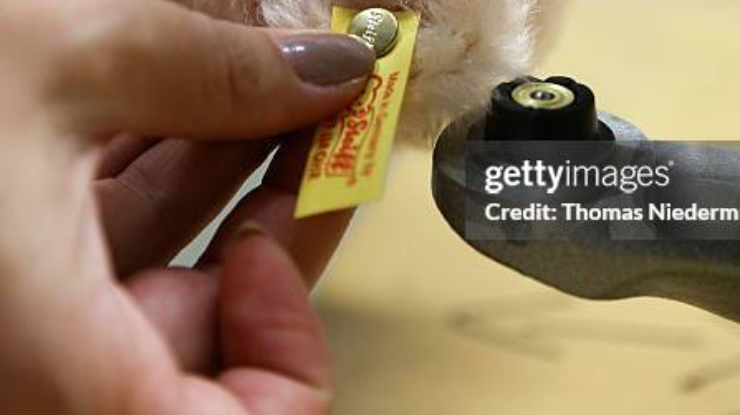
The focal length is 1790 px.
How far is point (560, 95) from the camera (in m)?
0.306
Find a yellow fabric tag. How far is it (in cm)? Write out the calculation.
Position in the image: (360, 131)
Opposite edges: (325, 212), (408, 12)
Size in the image = √((408 − 325)² + (212 − 12)²) = 217 px
Real size ≈ 3.6 cm
Distance = focal length × real size / size in the image = 1790 × 3.6 / 217 = 29.7 cm
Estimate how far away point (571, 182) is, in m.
0.304
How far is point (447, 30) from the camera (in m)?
0.311
